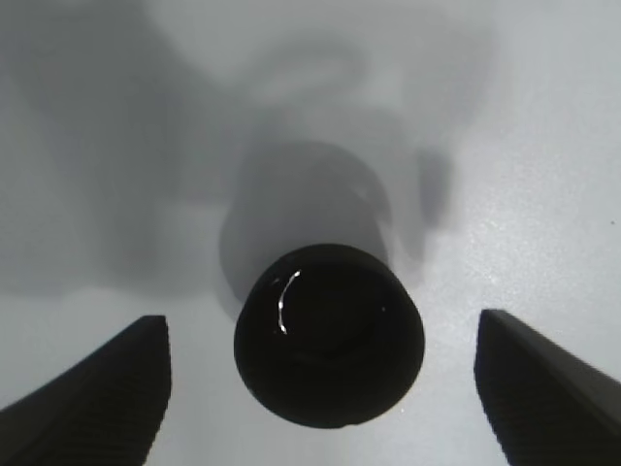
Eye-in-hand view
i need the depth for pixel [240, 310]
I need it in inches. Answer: 6.2 inches.
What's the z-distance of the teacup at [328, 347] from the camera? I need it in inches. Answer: 5.9 inches.
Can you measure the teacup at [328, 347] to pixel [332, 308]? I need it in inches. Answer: 0.5 inches.
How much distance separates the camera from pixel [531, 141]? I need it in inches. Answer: 5.6 inches.
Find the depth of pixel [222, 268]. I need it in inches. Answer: 6.1 inches.
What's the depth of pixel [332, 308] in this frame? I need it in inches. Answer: 5.8 inches.
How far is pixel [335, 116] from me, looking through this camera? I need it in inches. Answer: 5.6 inches.
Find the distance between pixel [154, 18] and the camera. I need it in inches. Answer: 5.3 inches.
